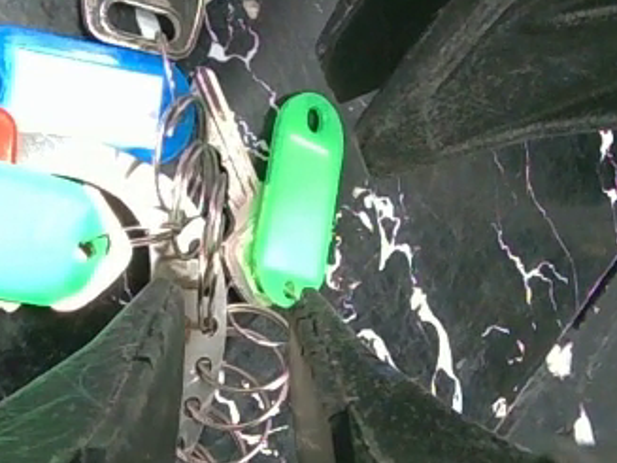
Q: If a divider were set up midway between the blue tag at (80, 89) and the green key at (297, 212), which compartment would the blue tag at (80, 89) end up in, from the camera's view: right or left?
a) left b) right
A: a) left
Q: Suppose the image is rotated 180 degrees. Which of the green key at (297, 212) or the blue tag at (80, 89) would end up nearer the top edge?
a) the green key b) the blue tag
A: a) the green key
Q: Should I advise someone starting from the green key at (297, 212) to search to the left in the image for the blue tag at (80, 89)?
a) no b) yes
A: b) yes
